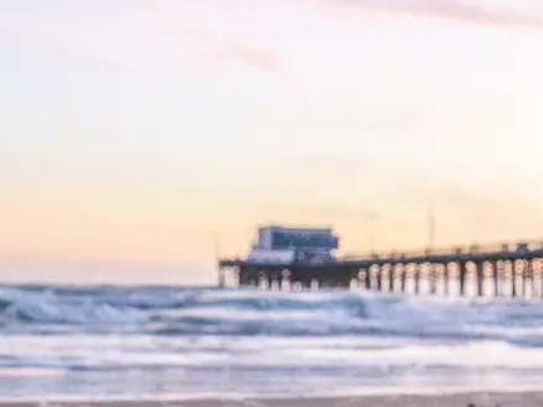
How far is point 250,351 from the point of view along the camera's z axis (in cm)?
1609

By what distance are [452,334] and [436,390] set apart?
11.9 meters

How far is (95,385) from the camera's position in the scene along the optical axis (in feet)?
33.6

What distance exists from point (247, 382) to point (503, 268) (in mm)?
56284

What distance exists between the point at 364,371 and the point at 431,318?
13847 mm

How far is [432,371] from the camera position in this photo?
12598 millimetres

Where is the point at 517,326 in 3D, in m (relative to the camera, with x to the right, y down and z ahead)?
(5.46, 2.73, 24.85)

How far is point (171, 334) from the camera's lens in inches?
816

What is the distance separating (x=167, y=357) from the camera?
1451cm

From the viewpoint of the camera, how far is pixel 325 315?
28298mm

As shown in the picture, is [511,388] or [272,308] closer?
[511,388]

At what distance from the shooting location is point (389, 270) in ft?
248

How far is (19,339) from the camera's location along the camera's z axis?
1787 centimetres

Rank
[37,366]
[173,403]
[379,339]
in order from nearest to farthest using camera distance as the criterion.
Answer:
[173,403], [37,366], [379,339]

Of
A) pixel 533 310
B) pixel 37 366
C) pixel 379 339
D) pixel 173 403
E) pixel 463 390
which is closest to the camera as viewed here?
pixel 173 403

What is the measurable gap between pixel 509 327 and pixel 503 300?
54.6 ft

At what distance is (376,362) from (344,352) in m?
2.09

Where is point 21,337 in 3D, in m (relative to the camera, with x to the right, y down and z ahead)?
(-4.05, 2.19, 18.36)

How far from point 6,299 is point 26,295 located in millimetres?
832

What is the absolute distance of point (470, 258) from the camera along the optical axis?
64968mm

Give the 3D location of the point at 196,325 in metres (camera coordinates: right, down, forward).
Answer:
(-1.56, 2.53, 23.35)

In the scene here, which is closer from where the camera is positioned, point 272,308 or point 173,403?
point 173,403
